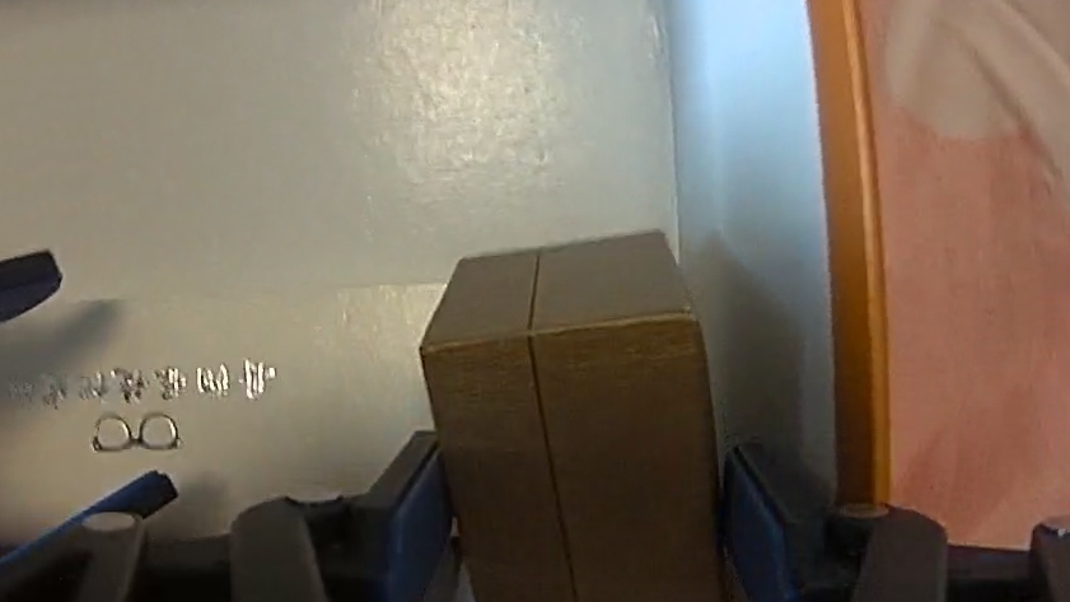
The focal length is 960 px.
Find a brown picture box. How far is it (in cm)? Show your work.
Pixel: (561, 359)
Opposite edges: (445, 463), (713, 424)
Apparent span = √((713 - 445)² + (463 - 424)²) = 271 px
True span ≈ 3.9 cm
Depth = focal length · true span / apparent span = 960 · 3.9 / 271 = 13.8 cm
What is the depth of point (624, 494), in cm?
13.3
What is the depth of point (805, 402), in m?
0.151
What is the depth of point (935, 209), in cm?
22.2
